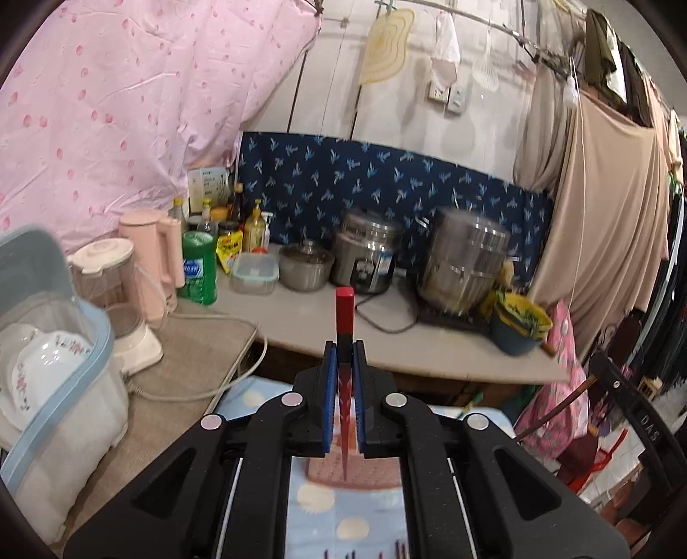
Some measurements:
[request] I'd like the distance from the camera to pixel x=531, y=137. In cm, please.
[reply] About 89.4cm from the camera.
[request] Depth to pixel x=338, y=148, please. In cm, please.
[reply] It's roughly 98.3cm from the lens.
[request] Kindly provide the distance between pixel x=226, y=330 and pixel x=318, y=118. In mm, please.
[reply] Best guess: 973mm.
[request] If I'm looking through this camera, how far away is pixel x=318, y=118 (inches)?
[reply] Depth: 40.5in.
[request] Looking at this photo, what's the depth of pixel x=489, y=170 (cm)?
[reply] The camera is 106.0cm from pixel x=489, y=170.
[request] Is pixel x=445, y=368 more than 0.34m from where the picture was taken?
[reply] yes
